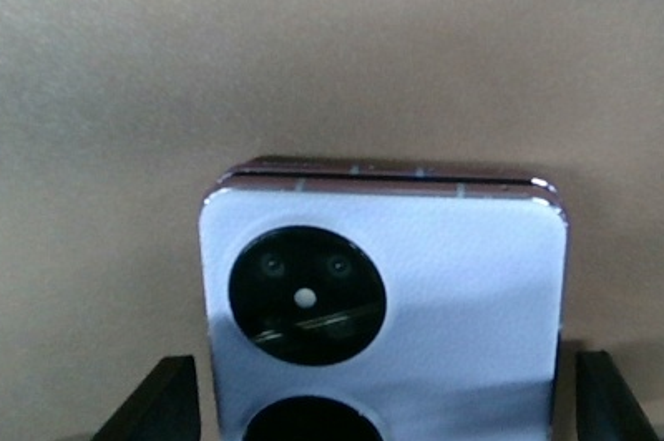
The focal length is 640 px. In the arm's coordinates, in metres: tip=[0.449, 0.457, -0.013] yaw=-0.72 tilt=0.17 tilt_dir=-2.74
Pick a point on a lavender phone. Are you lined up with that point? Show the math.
Lavender phone: at (395, 312)
Spot straight below the gripper: (388, 365)
Offset right in the image ≈ 0.006 m
Offset up in the image ≈ 0.034 m
Image right, in the arm's axes = (cos(yaw), sin(yaw)) = (cos(-0.72), sin(-0.72)) = (0.752, -0.659)
Image up, in the arm's axes = (-sin(yaw), cos(yaw)) = (0.659, 0.752)
Move = offset right * image right + offset up * image up = 0.006 * (0.752, -0.659) + 0.034 * (0.659, 0.752) = (0.027, 0.022) m
Target = tip + move = (0.449, 0.457) + (0.027, 0.022) = (0.476, 0.479) m
Distance to move = sqrt(0.027^2 + 0.022^2) = 0.035 m
Lined up (within 0.02 m)? 0.035 >= 0.02, so no
